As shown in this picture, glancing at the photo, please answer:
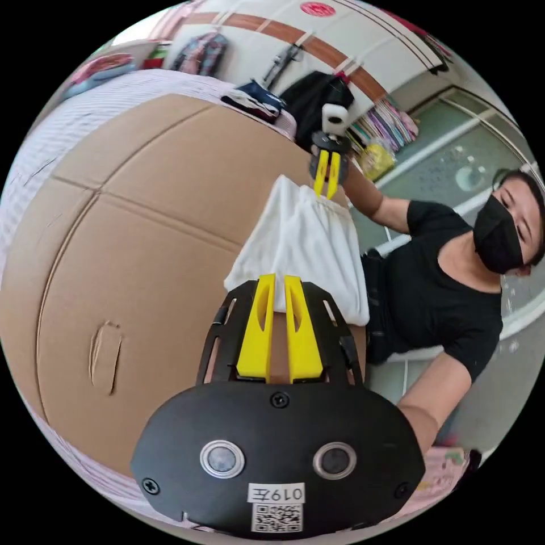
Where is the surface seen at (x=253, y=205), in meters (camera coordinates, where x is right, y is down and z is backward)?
(-0.065, -0.208, -0.434)

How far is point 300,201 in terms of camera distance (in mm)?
477

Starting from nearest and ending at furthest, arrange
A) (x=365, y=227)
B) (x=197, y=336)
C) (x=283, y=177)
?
(x=197, y=336) → (x=283, y=177) → (x=365, y=227)

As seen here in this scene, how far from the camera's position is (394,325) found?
1.783ft

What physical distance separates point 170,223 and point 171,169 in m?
0.191

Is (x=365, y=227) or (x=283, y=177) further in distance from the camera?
(x=365, y=227)

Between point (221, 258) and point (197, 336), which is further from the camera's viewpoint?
point (221, 258)

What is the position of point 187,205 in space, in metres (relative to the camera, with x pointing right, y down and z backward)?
(-0.214, -0.173, -0.326)

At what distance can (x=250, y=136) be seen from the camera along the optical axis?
0.564m

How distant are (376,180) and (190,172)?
9.493 ft

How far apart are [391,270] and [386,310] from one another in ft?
0.568

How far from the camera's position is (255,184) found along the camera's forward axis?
0.468 metres

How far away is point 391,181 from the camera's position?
186.2 centimetres

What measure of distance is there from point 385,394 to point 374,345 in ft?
3.943

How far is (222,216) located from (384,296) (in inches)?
26.92

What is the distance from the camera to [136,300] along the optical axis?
0.728ft

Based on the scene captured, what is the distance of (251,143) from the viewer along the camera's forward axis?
545mm

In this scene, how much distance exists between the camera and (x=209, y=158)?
0.401 meters

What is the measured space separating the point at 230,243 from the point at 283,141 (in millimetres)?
777

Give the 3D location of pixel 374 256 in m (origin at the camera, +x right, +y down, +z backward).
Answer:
(0.496, -0.105, -0.707)

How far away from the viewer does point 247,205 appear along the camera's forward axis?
0.422 metres

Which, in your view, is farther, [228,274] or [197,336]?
[228,274]

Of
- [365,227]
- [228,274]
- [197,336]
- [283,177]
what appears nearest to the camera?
[197,336]
